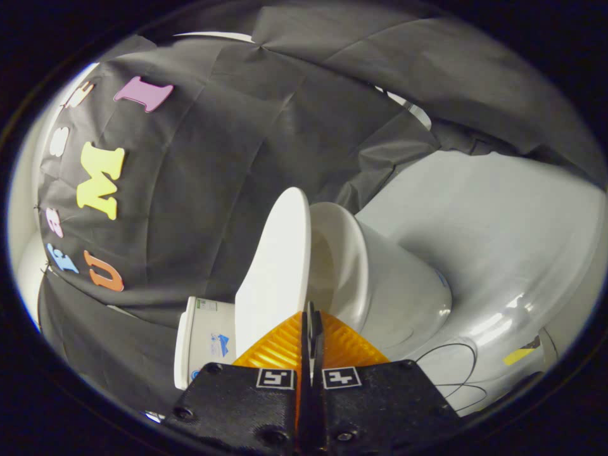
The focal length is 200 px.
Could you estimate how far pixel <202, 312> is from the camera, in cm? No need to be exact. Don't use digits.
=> Forty-nine centimetres.
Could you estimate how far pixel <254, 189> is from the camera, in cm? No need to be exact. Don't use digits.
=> Ninety-one centimetres.
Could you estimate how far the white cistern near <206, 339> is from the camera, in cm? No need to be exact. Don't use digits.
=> Forty-one centimetres.
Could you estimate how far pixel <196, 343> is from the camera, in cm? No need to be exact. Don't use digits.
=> Thirty-eight centimetres.
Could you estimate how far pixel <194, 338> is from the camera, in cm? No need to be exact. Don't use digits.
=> Thirty-nine centimetres.
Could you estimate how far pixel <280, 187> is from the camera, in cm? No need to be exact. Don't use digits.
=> Ninety-four centimetres.
